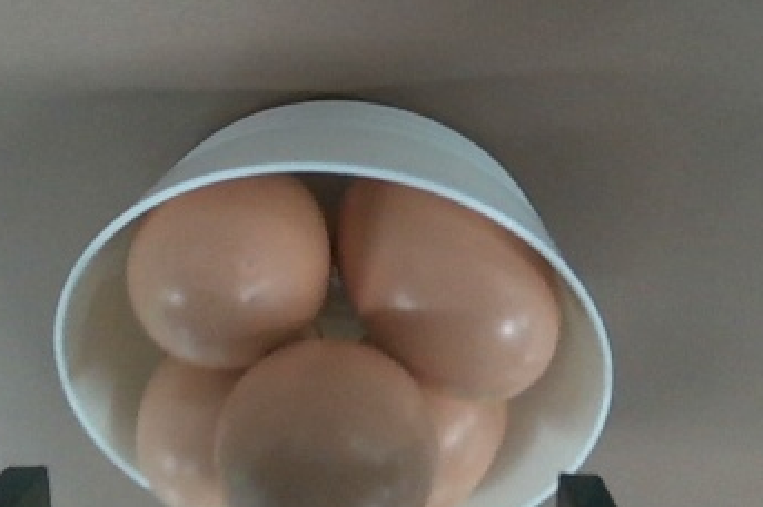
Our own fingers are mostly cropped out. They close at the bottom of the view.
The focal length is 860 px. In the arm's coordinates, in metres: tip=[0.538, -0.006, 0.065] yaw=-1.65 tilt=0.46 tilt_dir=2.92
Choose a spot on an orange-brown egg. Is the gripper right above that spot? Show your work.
Orange-brown egg: at (325, 443)
Spot straight below the gripper: (311, 494)
Offset right in the image ≈ 0.003 m
Offset up in the image ≈ 0.008 m
Image right, in the arm's axes = (cos(yaw), sin(yaw)) = (cos(-1.65), sin(-1.65)) = (-0.079, -0.997)
Image up, in the arm's axes = (-sin(yaw), cos(yaw)) = (0.997, -0.079)
Move = offset right × image right + offset up × image up = 0.003 × (-0.079, -0.997) + 0.008 × (0.997, -0.079) = (0.008, -0.004) m
Goal = tip + move = (0.538, -0.006) + (0.008, -0.004) = (0.546, -0.010) m
Distance to move = √(0.008² + (-0.004)²) = 0.009 m
Lined up (within 0.02 m)? 0.009 < 0.02, so yes
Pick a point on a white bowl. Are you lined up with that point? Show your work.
White bowl: at (350, 138)
Spot straight below the gripper: (311, 494)
Offset right in the image ≈ 0.005 m
Offset up in the image ≈ 0.051 m
Image right, in the arm's axes = (cos(yaw), sin(yaw)) = (cos(-1.65), sin(-1.65)) = (-0.079, -0.997)
Image up, in the arm's axes = (-sin(yaw), cos(yaw)) = (0.997, -0.079)
Move = offset right × image right + offset up × image up = 0.005 × (-0.079, -0.997) + 0.051 × (0.997, -0.079) = (0.050, -0.009) m
Goal = tip + move = (0.538, -0.006) + (0.050, -0.009) = (0.588, -0.015) m
Distance to move = √(0.050² + (-0.009)²) = 0.051 m
Lined up (within 0.02 m)? 0.051 ≥ 0.02, so no
